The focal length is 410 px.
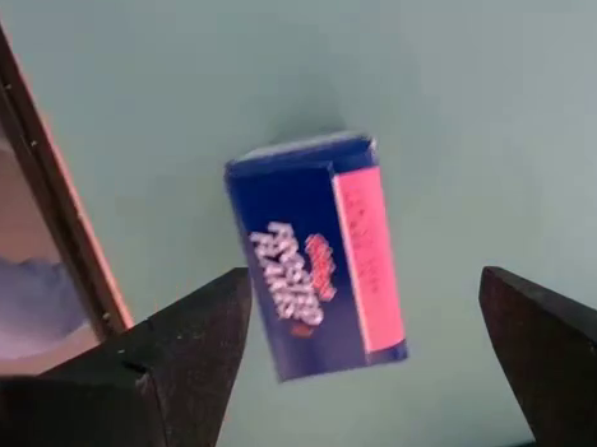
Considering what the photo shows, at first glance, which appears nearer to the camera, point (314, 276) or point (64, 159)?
point (314, 276)

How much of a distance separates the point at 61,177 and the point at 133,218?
0.045m

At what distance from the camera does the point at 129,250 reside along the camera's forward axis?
26.0 centimetres

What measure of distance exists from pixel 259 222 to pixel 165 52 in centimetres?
15.1

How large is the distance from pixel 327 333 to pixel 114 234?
176mm

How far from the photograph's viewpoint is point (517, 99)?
21.8cm

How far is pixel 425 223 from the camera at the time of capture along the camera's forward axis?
239 mm

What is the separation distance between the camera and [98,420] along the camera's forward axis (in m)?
0.051

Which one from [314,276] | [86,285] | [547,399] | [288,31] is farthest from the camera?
[86,285]

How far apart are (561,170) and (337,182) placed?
0.581ft

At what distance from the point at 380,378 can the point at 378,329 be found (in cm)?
15.7

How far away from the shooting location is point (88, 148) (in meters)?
0.246

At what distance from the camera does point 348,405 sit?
27.4 cm

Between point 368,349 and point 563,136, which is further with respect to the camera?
point 563,136

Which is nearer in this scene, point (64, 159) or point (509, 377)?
point (509, 377)

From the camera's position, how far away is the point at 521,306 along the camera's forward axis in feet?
0.277

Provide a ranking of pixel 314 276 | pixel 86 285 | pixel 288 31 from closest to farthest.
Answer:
pixel 314 276 → pixel 288 31 → pixel 86 285

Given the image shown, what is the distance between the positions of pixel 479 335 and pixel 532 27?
0.592 ft

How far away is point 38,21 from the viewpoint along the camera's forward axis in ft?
0.757

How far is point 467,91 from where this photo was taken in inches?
8.63

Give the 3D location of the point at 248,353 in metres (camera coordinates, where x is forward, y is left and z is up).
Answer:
(0.271, 0.031, -0.083)

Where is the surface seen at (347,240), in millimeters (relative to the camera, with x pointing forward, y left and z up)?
(120, -14, -5)

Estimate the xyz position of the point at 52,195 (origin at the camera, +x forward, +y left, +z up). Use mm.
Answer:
(256, 141, 16)
